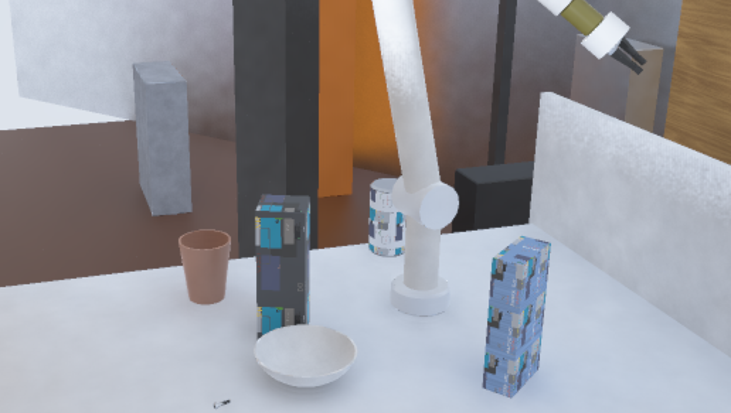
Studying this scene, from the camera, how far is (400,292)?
133.8 centimetres

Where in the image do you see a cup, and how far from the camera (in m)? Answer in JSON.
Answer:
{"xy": [206, 265], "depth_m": 1.316}

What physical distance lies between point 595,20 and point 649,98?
58.87 inches

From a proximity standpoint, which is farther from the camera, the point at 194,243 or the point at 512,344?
the point at 194,243

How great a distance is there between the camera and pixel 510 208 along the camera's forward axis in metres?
2.770

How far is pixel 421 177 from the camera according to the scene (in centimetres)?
127.2

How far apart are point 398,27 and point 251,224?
71.26 inches

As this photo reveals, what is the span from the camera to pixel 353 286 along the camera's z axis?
4.677 ft

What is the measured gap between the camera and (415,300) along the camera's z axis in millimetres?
1327

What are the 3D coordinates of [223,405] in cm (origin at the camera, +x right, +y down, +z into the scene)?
(-17.5, 24.4, 109.6)

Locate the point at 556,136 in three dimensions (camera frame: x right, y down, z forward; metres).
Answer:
(0.328, -0.122, 1.594)

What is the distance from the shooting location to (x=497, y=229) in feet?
5.466

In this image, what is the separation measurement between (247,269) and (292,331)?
0.275 meters

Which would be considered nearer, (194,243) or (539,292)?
(539,292)

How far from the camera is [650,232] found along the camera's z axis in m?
1.387

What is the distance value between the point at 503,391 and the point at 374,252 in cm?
44.8

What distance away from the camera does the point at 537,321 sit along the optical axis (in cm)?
116.8

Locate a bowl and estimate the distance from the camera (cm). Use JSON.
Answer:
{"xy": [305, 354], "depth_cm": 121.2}
